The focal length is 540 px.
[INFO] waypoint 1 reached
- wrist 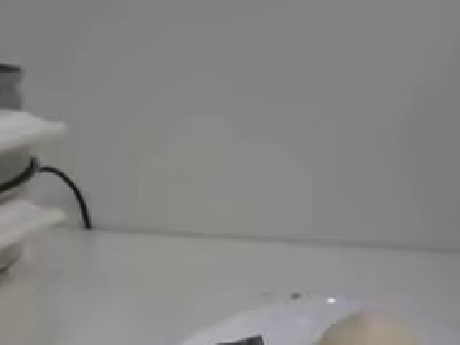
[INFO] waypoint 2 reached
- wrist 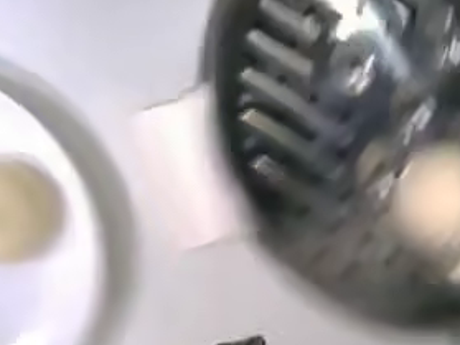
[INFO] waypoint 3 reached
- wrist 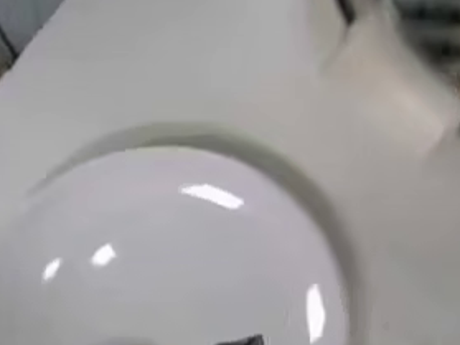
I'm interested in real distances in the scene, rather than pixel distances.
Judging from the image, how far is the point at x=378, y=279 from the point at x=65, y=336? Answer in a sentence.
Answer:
It's about 28.3 cm.
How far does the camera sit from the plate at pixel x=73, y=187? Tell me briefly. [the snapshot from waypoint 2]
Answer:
Maybe 47.6 cm.
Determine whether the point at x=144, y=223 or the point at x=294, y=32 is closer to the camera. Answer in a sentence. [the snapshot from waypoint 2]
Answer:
The point at x=294, y=32 is closer to the camera.
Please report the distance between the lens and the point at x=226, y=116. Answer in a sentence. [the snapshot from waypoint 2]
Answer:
I'd say 32.2 cm.
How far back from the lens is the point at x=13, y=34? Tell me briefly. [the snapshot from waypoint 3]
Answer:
Maybe 103.5 cm.
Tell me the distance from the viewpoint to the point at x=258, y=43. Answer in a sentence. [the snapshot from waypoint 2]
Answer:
That's 34.7 cm.
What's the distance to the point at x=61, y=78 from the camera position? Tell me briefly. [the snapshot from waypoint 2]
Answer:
Somewhere near 49.2 cm.
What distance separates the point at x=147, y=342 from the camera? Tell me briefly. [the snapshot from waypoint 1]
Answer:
Around 48.9 cm.
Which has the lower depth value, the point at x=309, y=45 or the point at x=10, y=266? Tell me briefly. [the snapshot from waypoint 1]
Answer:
The point at x=10, y=266, by the look of it.
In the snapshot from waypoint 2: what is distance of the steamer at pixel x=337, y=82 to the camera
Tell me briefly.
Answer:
Estimated at 35.6 cm.
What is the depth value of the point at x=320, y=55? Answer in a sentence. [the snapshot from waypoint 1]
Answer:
I'd say 60.1 cm.
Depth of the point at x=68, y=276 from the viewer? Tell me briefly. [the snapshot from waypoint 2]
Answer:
48.6 cm from the camera.
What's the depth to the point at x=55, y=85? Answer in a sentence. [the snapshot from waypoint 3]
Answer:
The depth is 51.0 cm.
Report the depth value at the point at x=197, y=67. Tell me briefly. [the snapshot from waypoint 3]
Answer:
Approximately 50.6 cm.
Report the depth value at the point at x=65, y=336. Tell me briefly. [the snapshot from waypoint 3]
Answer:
Roughly 49.5 cm.
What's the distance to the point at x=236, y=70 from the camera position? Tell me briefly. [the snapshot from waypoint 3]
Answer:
Looks like 50.5 cm.
